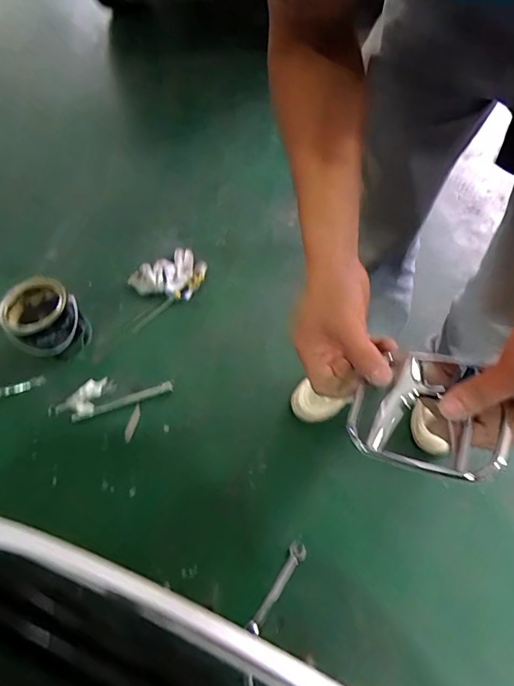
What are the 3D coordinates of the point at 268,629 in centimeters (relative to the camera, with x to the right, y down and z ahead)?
(2.1, 51.2, 74.0)

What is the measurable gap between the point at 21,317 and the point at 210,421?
537 millimetres

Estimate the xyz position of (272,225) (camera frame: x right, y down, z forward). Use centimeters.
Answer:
(4.5, -35.3, 123.1)

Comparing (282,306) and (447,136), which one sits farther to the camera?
(282,306)

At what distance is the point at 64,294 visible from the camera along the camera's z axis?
3.304ft

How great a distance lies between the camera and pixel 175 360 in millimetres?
1024

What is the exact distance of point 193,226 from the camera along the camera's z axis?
1.32 m

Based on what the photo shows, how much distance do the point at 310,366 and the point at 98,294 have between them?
3.258 ft

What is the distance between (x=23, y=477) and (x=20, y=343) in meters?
0.30

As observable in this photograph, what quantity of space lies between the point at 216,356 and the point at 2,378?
52.4 centimetres

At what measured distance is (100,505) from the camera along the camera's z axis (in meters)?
0.90

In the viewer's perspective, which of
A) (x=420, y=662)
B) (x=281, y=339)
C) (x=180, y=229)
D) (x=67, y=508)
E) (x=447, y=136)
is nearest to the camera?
(x=447, y=136)

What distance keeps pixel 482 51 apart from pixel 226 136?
1.25 metres

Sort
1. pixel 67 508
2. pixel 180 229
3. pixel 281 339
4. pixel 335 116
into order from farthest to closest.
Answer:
pixel 180 229 > pixel 281 339 > pixel 67 508 > pixel 335 116

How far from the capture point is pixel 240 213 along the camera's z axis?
1.40 meters

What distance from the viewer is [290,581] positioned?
786 mm

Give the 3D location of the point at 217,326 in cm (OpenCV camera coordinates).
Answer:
(-10.0, -4.4, 106.2)

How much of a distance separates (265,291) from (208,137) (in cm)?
74.3

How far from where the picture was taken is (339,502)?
2.784ft

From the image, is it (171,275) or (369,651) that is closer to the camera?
(369,651)

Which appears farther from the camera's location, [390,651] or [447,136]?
[390,651]

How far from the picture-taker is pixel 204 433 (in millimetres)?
1017

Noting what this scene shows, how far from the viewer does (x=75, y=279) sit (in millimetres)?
1173
